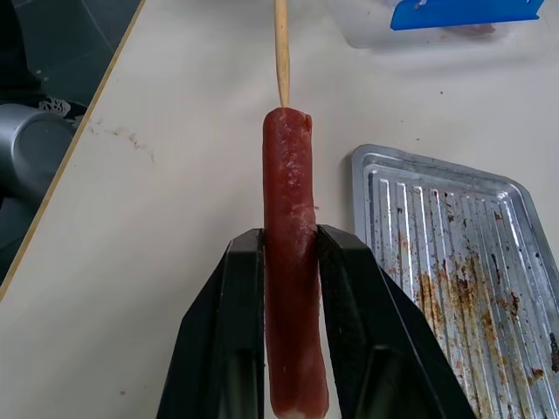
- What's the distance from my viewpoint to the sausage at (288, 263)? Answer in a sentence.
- The sausage at (288, 263) is at a depth of 9.5 centimeters.
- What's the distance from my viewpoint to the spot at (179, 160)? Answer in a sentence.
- The spot at (179, 160) is at a depth of 21.6 centimeters.
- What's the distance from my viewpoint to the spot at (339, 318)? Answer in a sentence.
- The spot at (339, 318) is at a depth of 7.4 centimeters.
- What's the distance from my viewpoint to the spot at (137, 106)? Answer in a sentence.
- The spot at (137, 106) is at a depth of 23.1 centimeters.
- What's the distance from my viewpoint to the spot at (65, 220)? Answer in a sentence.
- The spot at (65, 220) is at a depth of 18.6 centimeters.
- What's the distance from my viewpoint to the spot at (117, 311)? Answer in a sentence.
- The spot at (117, 311) is at a depth of 16.9 centimeters.
